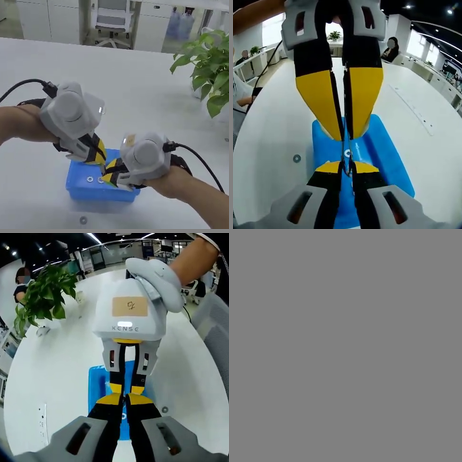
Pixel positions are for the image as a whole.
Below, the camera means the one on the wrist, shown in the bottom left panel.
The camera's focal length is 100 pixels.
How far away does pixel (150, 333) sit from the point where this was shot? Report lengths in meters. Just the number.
0.068
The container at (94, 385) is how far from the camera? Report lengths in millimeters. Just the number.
223
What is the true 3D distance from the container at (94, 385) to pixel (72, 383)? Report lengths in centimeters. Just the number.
10.2
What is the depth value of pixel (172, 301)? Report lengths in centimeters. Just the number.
6.1
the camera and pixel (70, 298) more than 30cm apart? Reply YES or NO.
YES
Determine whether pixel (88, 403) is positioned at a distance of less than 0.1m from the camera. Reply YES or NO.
NO
